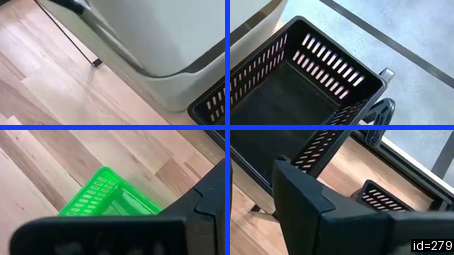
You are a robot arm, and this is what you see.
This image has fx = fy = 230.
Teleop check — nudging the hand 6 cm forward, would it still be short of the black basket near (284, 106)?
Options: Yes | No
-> Yes
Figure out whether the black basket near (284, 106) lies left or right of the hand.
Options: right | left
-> right
